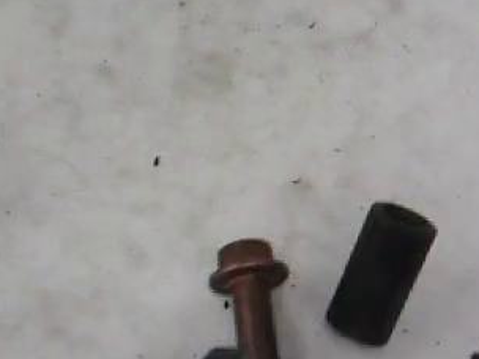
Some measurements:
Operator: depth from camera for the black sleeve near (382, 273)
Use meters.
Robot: ~0.195 m.
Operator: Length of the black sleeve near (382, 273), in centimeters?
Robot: ~3.8 cm.
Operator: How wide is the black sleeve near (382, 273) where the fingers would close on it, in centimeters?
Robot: ~1.8 cm.
